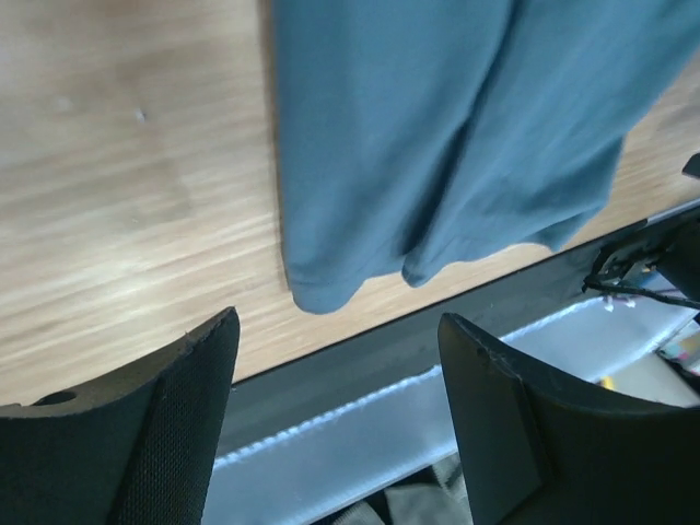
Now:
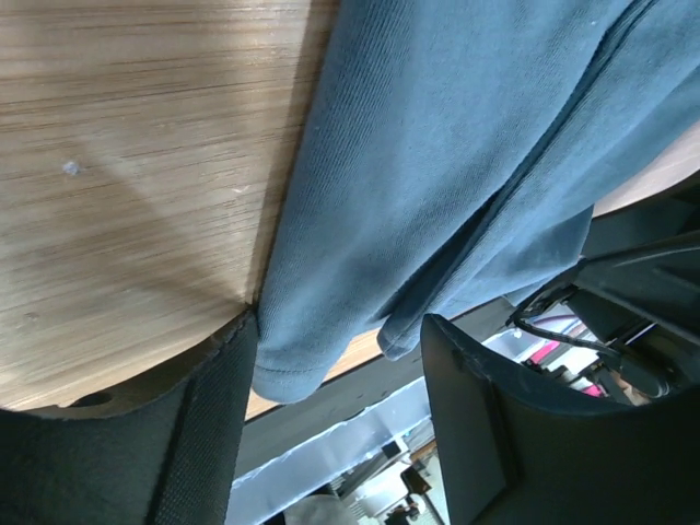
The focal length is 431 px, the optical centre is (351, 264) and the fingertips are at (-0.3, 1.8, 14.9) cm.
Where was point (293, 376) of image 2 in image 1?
[320, 288]
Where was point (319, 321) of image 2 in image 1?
[331, 240]
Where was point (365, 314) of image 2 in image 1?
[369, 234]
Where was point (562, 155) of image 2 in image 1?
[508, 85]
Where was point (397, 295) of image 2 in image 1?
[405, 226]
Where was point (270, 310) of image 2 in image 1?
[289, 229]
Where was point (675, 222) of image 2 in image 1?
out of view
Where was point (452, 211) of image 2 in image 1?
[422, 143]
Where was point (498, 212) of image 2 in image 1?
[466, 142]
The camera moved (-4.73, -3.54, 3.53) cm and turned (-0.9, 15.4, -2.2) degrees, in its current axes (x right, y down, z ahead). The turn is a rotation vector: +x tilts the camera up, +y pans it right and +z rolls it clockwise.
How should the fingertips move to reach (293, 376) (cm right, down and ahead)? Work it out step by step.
In image 1: (320, 288)
Lens distortion: small
Corrected for the turn = (320, 288) rotated by (0.9, -15.4, 2.2) degrees = (198, 279)
Disparity in y = 279 - 376 = -97 px
Pixels from centre = 279 - 264 = 15 px
Depth = (focal length * move down - pixels from centre * move ahead) / disparity = (431 * (-3.54) - 15 * 3.53) / (-97) = (-1525.74 - 52.95) / (-97) = -1578.69 / (-97) = 16.3 cm
Right of the camera = (x - centre x) * depth / focal length = (293 - 351) * 16.3 / 431 = -2.2 cm
Down from the camera = (y - centre y) * depth / focal length = (376 - 264) * 16.3 / 431 = 4.2 cm
From the fingertips = (right, down, depth) - fingertips = (-2.2, 4.2, 16.3) - (-0.3, 1.8, 14.9) = (-1.9, 2.4, 1.4) cm
Between the fingers? no
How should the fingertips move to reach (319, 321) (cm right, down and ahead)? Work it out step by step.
In image 1: (331, 240)
Lens distortion: small
Corrected for the turn = (331, 240) rotated by (0.9, -15.4, 2.2) degrees = (212, 229)
Disparity in x = 212 - 319 = -107 px
Pixels from centre = 212 - 351 = -139 px
Depth = (focal length * move right - pixels from centre * move ahead) / disparity = (431 * (-4.73) - (-139) * 3.53) / (-107) = (-2038.63 - (-490.67)) / (-107) = -1547.96 / (-107) = 14.5 cm
Right of the camera = (x - centre x) * depth / focal length = (319 - 351) * 14.5 / 431 = -1.1 cm
Down from the camera = (y - centre y) * depth / focal length = (321 - 264) * 14.5 / 431 = 1.9 cm
From the fingertips = (right, down, depth) - fingertips = (-1.1, 1.9, 14.5) - (-0.3, 1.8, 14.9) = (-0.8, 0.1, -0.4) cm
Between the fingers? yes
